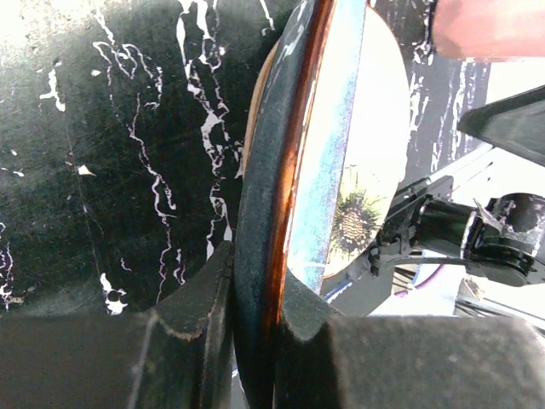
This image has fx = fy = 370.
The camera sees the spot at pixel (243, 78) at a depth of two hundred sixteen millimetres.
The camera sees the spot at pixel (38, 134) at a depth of one hundred forty-five millimetres.
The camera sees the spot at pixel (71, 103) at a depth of one hundred fifty-two millimetres.
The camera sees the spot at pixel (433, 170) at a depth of four hundred seventy-two millimetres.
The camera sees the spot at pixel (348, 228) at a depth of three hundred eighteen millimetres.
